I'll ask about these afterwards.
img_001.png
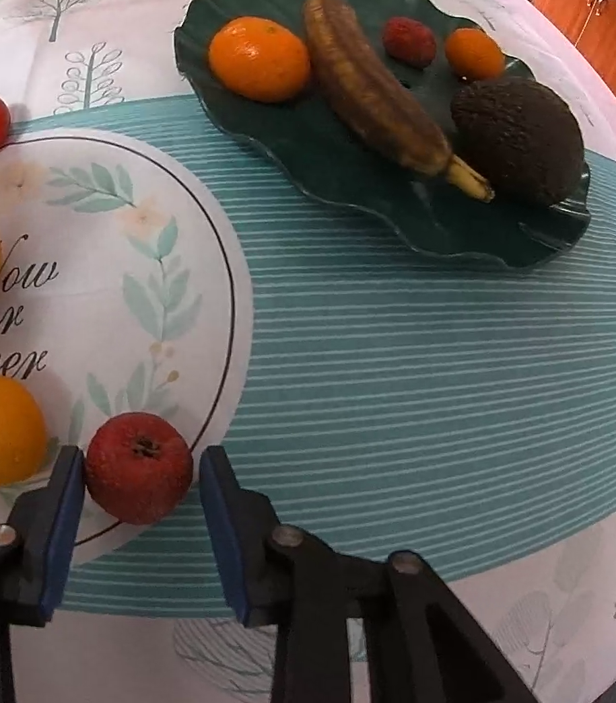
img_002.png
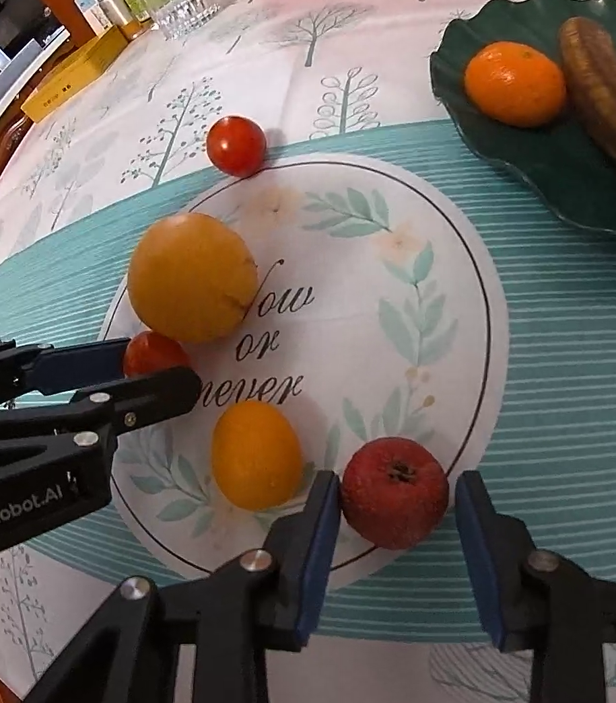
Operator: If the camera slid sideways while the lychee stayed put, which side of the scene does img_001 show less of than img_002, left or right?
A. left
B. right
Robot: A
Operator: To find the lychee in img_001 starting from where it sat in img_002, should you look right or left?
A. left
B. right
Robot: A
